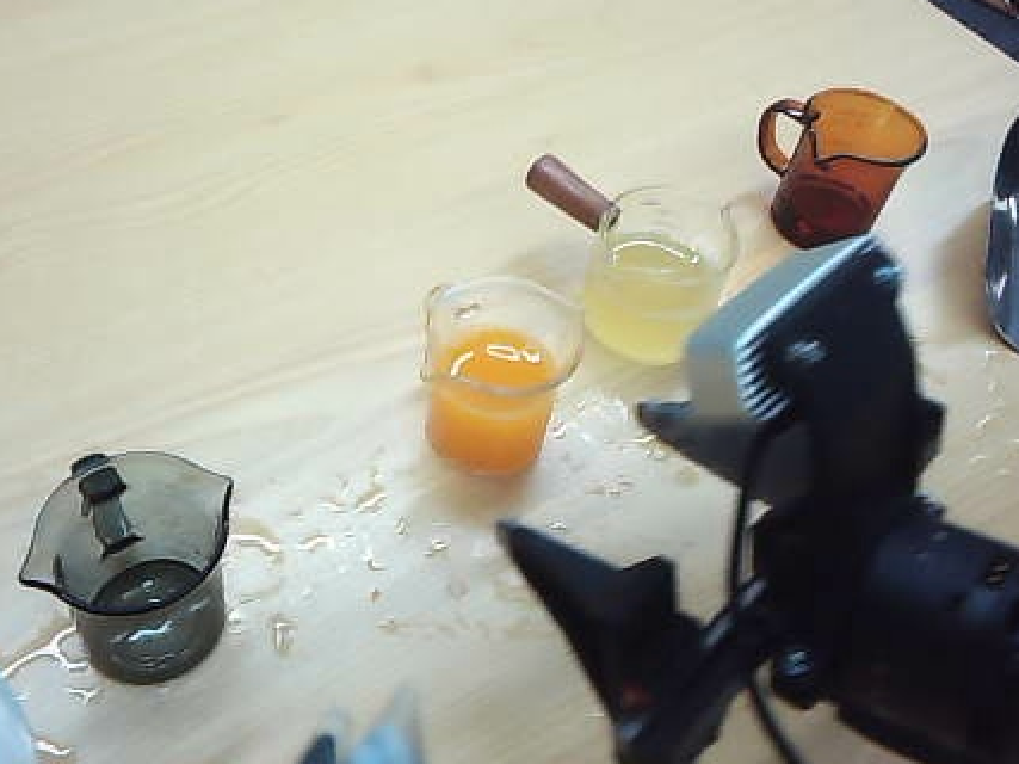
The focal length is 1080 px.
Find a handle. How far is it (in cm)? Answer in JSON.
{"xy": [557, 182], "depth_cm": 49.7}
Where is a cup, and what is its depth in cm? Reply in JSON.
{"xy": [857, 139], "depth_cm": 52.9}
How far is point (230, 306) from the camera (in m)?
0.485
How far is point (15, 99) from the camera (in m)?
0.563
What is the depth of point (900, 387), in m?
0.291
